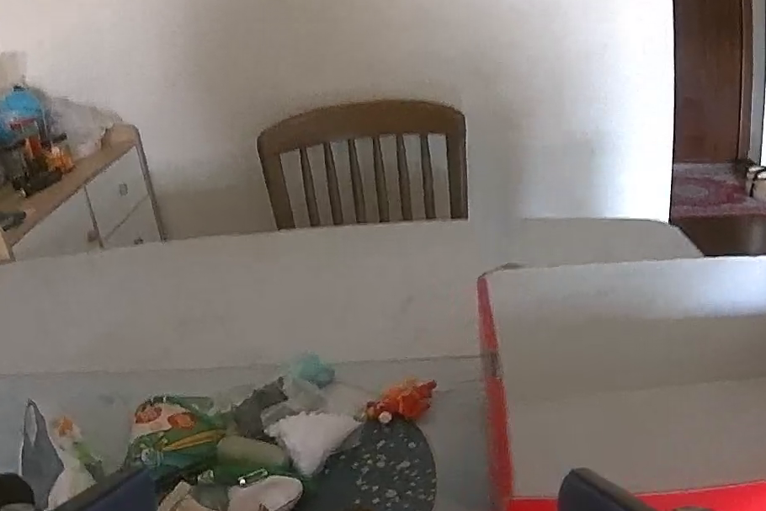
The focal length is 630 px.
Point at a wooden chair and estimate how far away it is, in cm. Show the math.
Pixel: (366, 162)
Opposite edges: (261, 169), (466, 157)
Size in the image = √((466 − 261)² + (169 − 157)²) = 205 px
Actual size ≈ 44.3 cm
Distance = focal length × actual size / size in the image = 630 × 44.3 / 205 = 136.1 cm
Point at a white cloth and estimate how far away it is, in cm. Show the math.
Pixel: (311, 436)
Opposite edges: (297, 414), (334, 452)
Size in the image = √((334 − 297)² + (452 − 414)²) = 53 px
Actual size ≈ 3.9 cm
Distance = focal length × actual size / size in the image = 630 × 3.9 / 53 = 46.4 cm
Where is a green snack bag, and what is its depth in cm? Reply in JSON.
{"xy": [172, 432], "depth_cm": 43.5}
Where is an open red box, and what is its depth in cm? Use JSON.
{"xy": [756, 441], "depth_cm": 38.7}
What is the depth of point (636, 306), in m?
0.423
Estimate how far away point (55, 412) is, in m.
0.540
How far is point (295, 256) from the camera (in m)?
0.746
